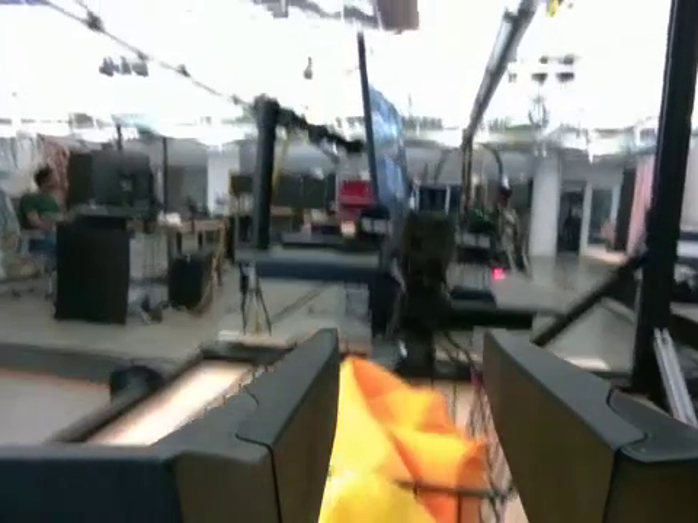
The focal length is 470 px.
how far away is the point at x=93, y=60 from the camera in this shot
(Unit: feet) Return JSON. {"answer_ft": 16.5}
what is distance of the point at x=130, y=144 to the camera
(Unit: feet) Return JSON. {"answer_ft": 17.2}
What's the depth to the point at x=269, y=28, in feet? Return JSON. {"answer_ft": 14.8}
